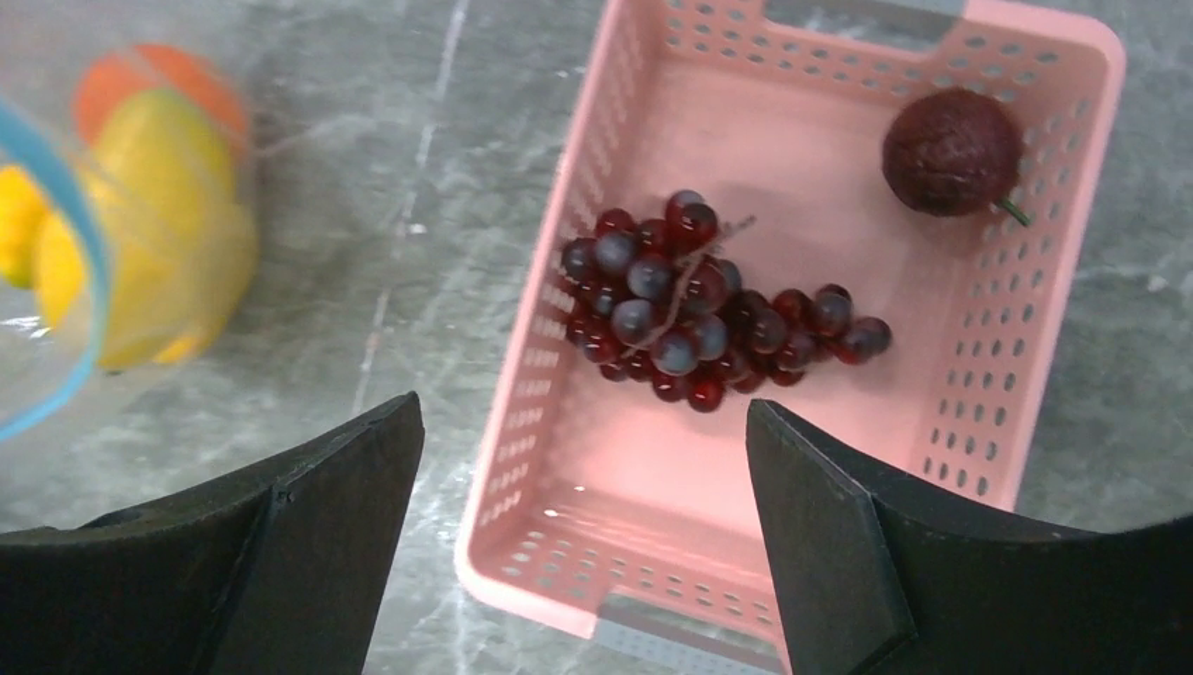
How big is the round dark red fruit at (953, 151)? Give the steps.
Physical size: about 5.8 cm
Endpoints: (953, 89), (953, 215)
Size in the image = 215 - 89 = 126 px
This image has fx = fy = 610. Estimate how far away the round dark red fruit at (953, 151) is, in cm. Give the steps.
Distance = focal length * physical size / size in the image = 610 * 5.8 / 126 = 28.1 cm
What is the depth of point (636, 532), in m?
0.330
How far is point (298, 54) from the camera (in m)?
0.366
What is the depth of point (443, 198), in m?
0.353
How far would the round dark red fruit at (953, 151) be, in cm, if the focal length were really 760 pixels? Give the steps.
Distance = focal length * physical size / size in the image = 760 * 5.8 / 126 = 35.0 cm
